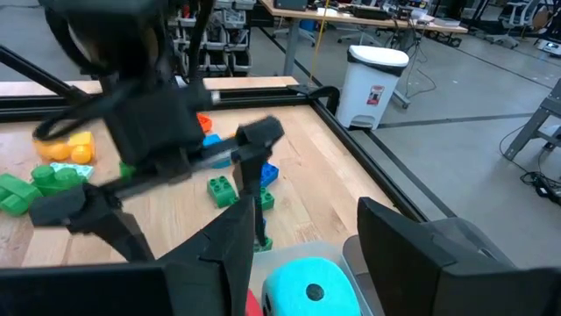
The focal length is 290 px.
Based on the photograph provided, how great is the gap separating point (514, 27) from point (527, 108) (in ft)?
9.86

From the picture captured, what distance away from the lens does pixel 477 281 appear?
1.95 inches

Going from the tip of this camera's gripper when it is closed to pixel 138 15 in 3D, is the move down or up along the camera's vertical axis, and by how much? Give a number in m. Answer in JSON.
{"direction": "up", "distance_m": 0.098}

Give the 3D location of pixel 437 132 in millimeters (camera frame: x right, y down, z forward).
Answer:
(1388, -238, 2498)

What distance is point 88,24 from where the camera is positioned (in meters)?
0.15

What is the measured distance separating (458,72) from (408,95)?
1.43 meters

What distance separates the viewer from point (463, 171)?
2.09m

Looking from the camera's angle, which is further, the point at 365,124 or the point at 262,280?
the point at 365,124

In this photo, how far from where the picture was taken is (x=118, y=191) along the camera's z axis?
0.20 metres

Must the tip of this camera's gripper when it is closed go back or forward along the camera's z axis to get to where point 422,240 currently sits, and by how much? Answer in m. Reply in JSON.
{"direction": "back", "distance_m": 0.040}

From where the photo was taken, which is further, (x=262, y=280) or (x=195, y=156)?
(x=262, y=280)

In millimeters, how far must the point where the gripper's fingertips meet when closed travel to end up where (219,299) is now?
55

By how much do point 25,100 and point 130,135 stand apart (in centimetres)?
58.2

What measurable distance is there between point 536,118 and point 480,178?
0.66m

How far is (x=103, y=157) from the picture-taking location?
495mm

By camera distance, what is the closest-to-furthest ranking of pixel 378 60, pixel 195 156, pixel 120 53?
pixel 120 53 → pixel 195 156 → pixel 378 60

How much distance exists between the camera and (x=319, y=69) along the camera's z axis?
3.28 meters

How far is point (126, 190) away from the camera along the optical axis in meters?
0.21

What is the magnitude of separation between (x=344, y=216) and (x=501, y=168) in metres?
2.35

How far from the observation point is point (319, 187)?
50.5 cm

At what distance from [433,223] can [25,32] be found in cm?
414.1

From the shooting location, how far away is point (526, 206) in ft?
6.10

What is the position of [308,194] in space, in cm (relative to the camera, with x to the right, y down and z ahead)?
(4.6, 6.0, 48.8)

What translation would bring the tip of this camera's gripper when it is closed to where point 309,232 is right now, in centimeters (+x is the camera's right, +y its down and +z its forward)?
(3.2, 9.0, 31.6)

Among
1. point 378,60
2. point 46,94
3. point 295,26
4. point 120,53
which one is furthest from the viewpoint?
point 295,26

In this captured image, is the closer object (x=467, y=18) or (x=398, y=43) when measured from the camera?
(x=398, y=43)

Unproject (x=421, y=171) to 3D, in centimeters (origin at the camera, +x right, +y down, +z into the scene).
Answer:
(100.2, 8.5, 202.2)
